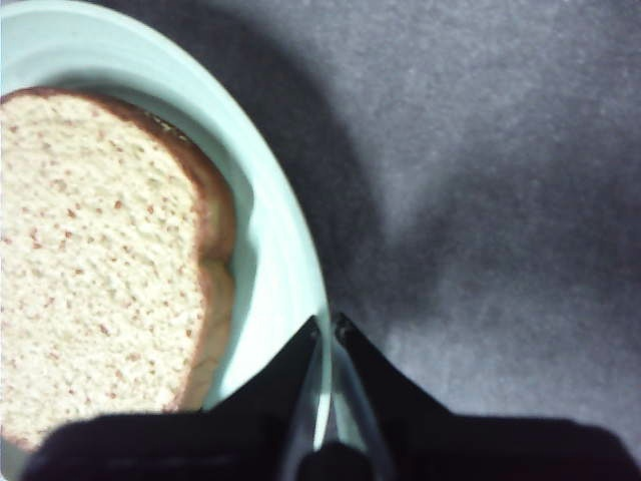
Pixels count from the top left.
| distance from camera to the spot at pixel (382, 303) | 141 mm |
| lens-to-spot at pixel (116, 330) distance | 159 mm |
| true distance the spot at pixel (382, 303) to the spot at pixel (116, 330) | 93 mm |
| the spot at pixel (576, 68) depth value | 110 mm |
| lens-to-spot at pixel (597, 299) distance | 116 mm |
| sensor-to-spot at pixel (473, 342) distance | 131 mm |
